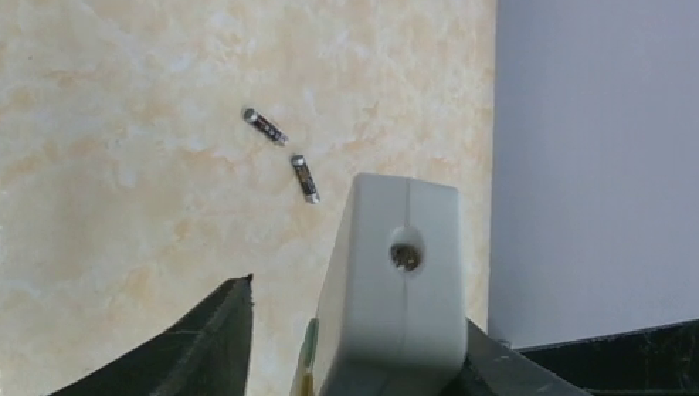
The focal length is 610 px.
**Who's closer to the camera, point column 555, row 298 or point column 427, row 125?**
point column 427, row 125

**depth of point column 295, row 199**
0.501 m

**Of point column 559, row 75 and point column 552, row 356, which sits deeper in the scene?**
point column 559, row 75

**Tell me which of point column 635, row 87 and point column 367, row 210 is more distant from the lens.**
point column 635, row 87

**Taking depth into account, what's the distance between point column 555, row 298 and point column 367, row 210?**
0.810 m

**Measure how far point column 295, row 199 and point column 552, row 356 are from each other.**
0.335 m

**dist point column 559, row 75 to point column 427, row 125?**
0.261 m

